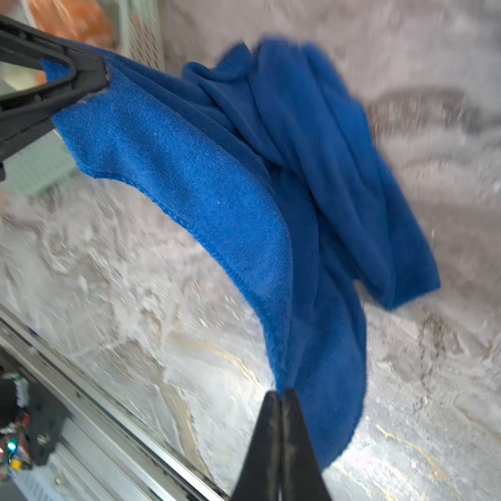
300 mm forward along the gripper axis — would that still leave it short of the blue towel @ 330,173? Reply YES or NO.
NO
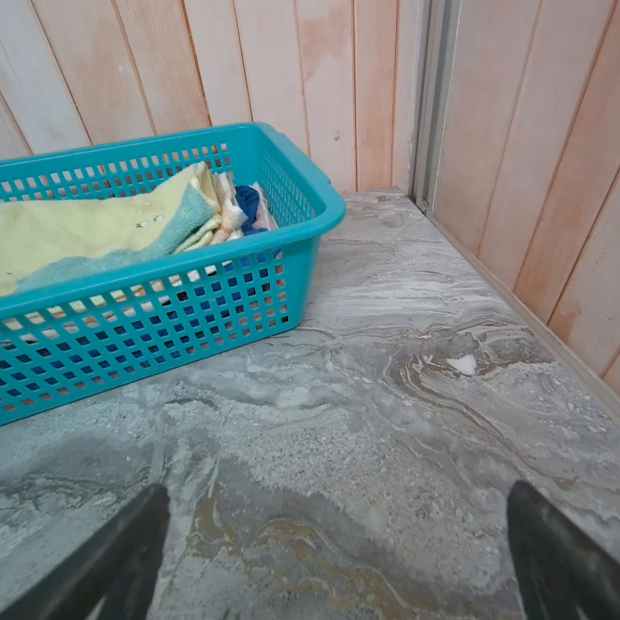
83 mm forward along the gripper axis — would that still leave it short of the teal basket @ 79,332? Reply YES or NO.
YES
